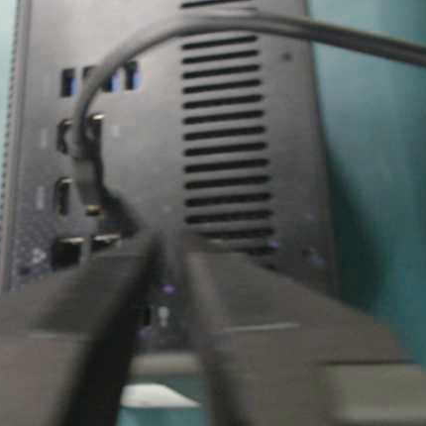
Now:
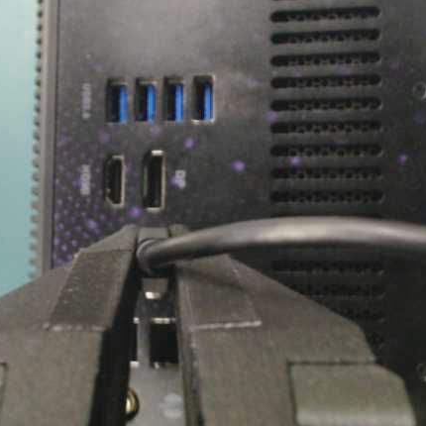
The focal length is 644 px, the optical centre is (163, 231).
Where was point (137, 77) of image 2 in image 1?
[83, 66]
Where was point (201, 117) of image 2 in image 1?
[133, 90]
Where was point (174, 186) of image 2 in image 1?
[111, 136]
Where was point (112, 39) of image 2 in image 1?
[67, 41]
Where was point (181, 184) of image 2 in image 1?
[116, 134]
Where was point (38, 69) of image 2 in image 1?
[13, 69]
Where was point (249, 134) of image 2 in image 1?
[166, 95]
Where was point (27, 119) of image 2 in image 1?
hidden
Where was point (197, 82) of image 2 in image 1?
[129, 65]
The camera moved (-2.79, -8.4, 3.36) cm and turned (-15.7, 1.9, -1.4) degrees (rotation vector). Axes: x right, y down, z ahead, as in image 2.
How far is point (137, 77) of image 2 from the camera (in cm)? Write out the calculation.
In image 1: (83, 66)
Lens distortion: small
Corrected for the turn = (83, 66) rotated by (15.7, -1.9, 1.4) degrees = (57, -146)
Parallax in y = -146 - 77 = -223 px
Pixels from centre = -146 - 231 = -377 px
Depth = (focal length * move down - pixels from centre * move ahead) / parallax = (644 * (-8.4) - (-377) * 3.36) / (-223) = (-5409.6 - (-1266.72)) / (-223) = -4142.88 / (-223) = 18.6 cm
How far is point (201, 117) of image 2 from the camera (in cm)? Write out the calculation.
In image 1: (133, 90)
Lens distortion: small
Corrected for the turn = (133, 90) rotated by (15.7, -1.9, 1.4) degrees = (113, -114)
Parallax in y = -114 - 117 = -231 px
Pixels from centre = -114 - 231 = -345 px
Depth = (focal length * move down - pixels from centre * move ahead) / parallax = (644 * (-8.4) - (-345) * 3.36) / (-231) = (-5409.6 - (-1159.2)) / (-231) = -4250.4 / (-231) = 18.4 cm
